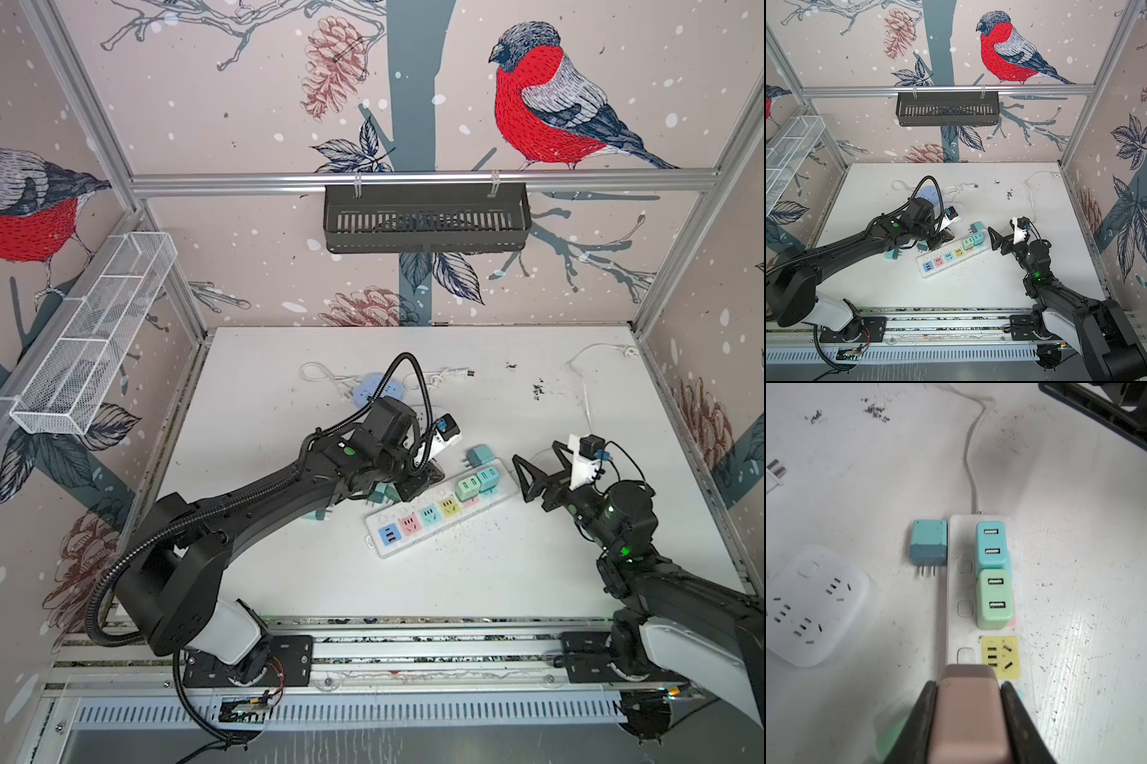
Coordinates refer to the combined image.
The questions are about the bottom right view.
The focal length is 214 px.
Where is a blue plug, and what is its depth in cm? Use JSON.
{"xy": [990, 543], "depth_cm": 18.1}
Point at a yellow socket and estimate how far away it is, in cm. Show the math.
Location: (1001, 656)
Edge pixels: (981, 659), (1019, 657)
Span in pixels = sqrt((1019 - 981)**2 + (659 - 657)**2) = 38 px
Physical span ~ 3.4 cm
Depth = focal length * physical span / span in pixels = 214 * 3.4 / 38 = 19.1 cm
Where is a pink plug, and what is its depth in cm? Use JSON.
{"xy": [969, 726], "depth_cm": 6.8}
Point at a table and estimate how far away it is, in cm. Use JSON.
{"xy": [1093, 614], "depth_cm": 24.1}
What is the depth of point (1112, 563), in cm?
26.3
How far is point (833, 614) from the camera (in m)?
0.203
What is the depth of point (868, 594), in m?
0.217
